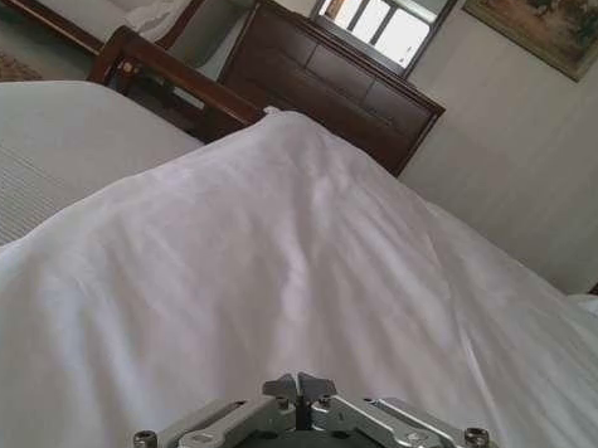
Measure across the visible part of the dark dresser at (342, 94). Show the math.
True size ≈ 114.1 cm
Endpoints: (239, 39), (423, 137)
Size in pixels = sqrt((423 - 239)^2 + (137 - 39)^2) = 208 px
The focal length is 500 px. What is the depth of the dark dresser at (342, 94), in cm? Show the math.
Distance from the camera = focal length * true size / size in pixels = 500 * 114.1 / 208 = 274.3 cm
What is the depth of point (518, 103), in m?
2.992
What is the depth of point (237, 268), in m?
0.404
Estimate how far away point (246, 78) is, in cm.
275.7
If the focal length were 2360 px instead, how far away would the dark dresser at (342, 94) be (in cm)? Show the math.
Distance from the camera = focal length * true size / size in pixels = 2360 * 114.1 / 208 = 1294.6 cm
